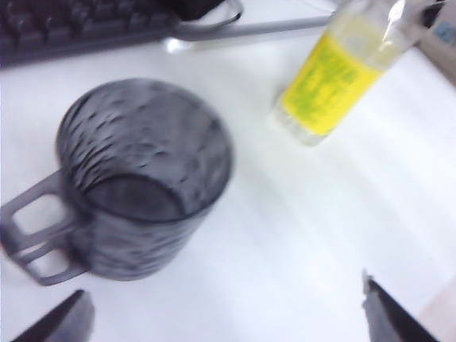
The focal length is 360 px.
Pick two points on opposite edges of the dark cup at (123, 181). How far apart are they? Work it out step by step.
Actual size: about 12.7 cm
Edge pixels: (54, 283), (186, 91)
Size in pixels = sqrt((186 - 54)^2 + (283 - 91)^2) = 233 px
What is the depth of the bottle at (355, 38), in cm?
25.4
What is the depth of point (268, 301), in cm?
24.5
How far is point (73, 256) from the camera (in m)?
0.204
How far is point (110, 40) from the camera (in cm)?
29.1
